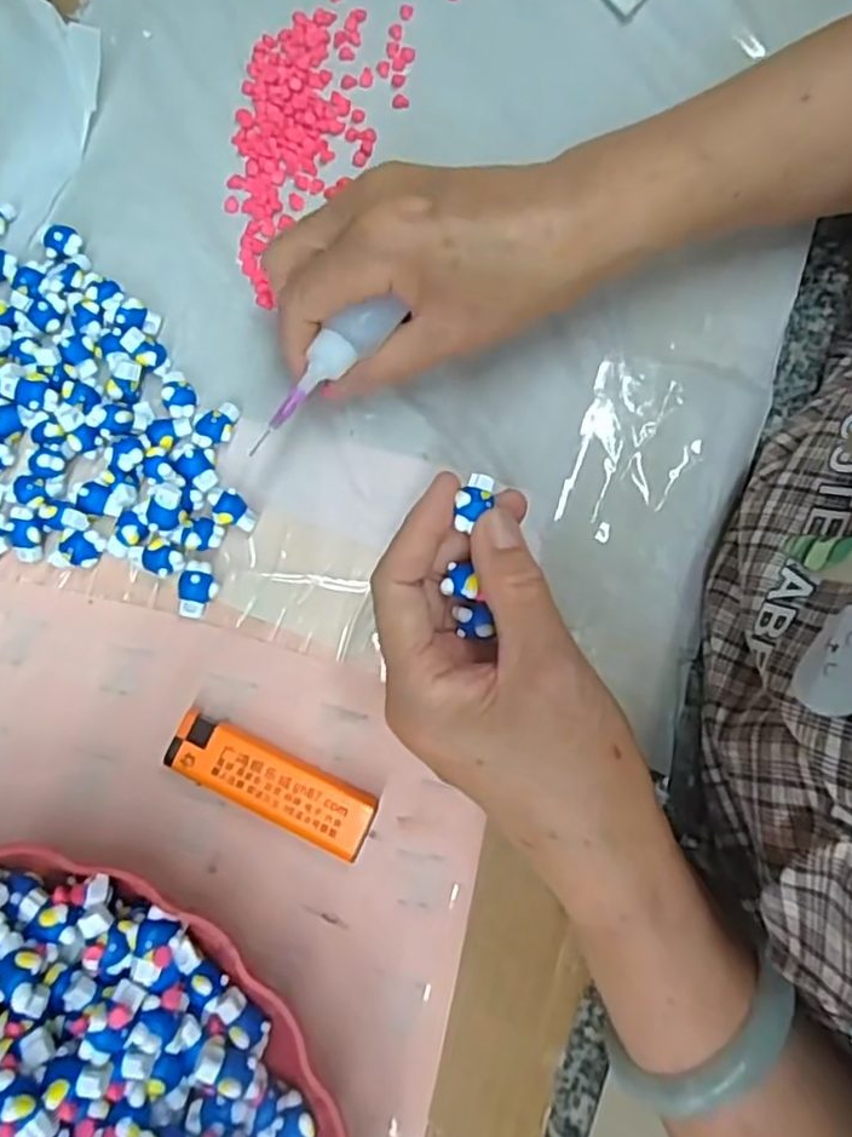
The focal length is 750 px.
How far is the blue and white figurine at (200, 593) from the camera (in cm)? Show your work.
Opposite edges: (197, 561), (197, 618)
True size ≈ 2.3 cm
Size in pixels = 618 − 561 = 57 px
Depth = focal length × true size / size in pixels = 750 × 2.3 / 57 = 30.3 cm
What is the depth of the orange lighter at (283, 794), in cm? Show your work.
Opposite edges: (174, 733), (369, 832)
True size ≈ 8.3 cm
Size in pixels = √((369 − 174)² + (832 − 733)²) = 219 px
Depth = focal length × true size / size in pixels = 750 × 8.3 / 219 = 28.4 cm
